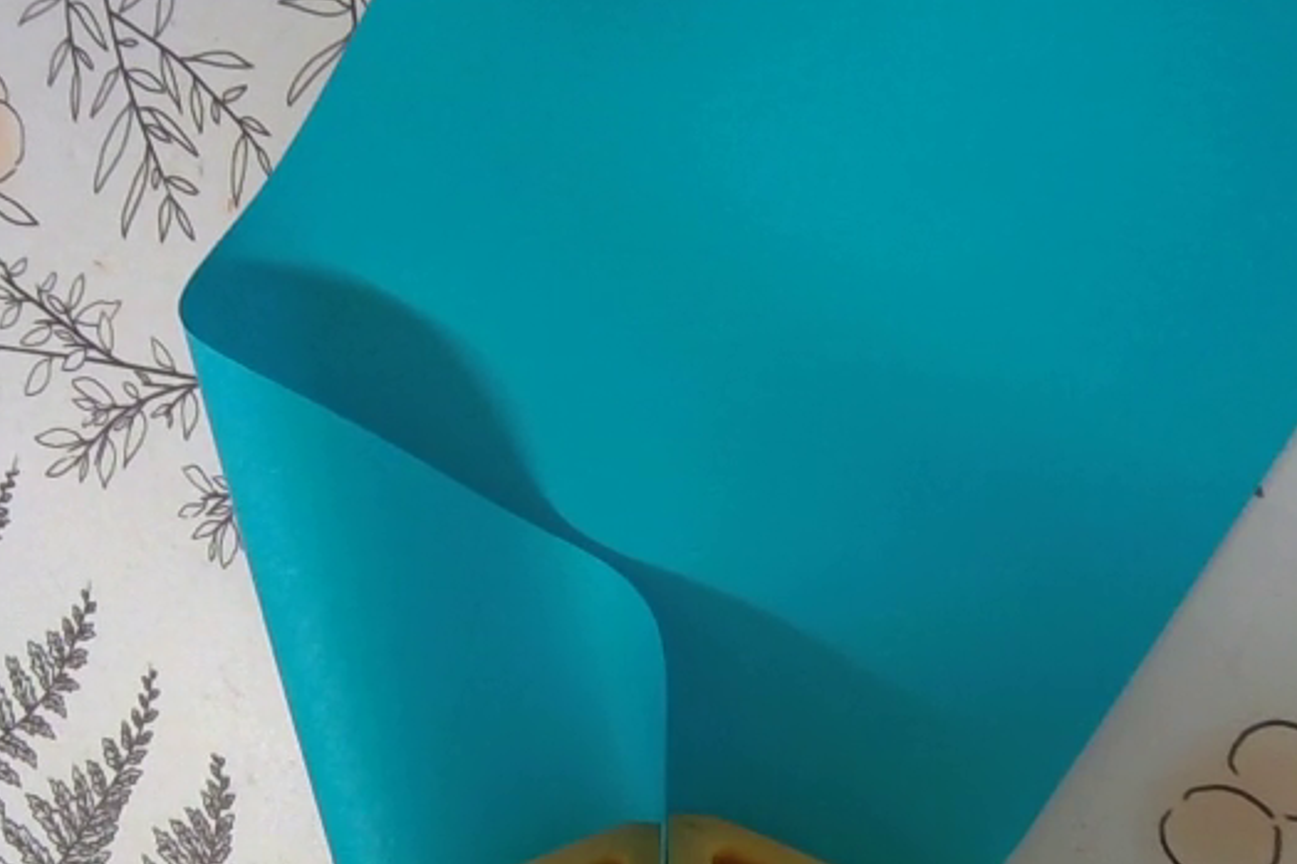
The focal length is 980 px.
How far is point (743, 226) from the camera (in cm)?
9.1
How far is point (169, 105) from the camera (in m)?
0.110
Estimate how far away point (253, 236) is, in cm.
10.4
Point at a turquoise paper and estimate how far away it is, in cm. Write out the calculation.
Location: (761, 345)
Edge pixels: (216, 425), (1293, 425)
Size in pixels = 1293 - 216 = 1077 px
Physical size ≈ 10.4 cm
Depth = focal length · physical size / size in pixels = 980 · 10.4 / 1077 = 9.5 cm
